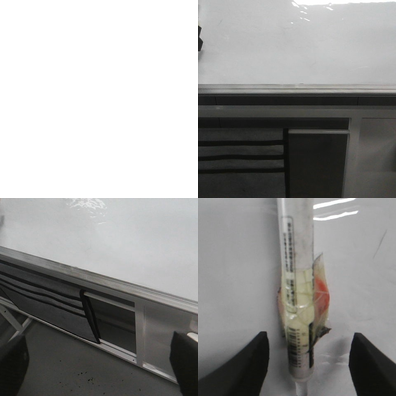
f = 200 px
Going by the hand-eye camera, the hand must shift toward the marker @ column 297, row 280 up.
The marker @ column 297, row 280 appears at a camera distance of 9 centimetres.
